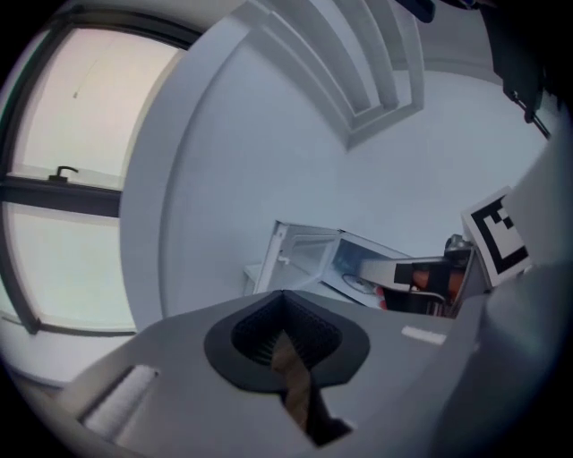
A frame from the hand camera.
Measure how much further back pixel [406, 207] is relative to pixel [244, 114]. (in cm)
25cm.
Is pixel [236, 187] farther from the camera than pixel [356, 189], or is it the other way around?
Pixel [356, 189].
depth of pixel [331, 277] relative to pixel [303, 258], how much more
(in cm)
18cm.
Quick one: depth of pixel [316, 106]? (in cm)
55cm.
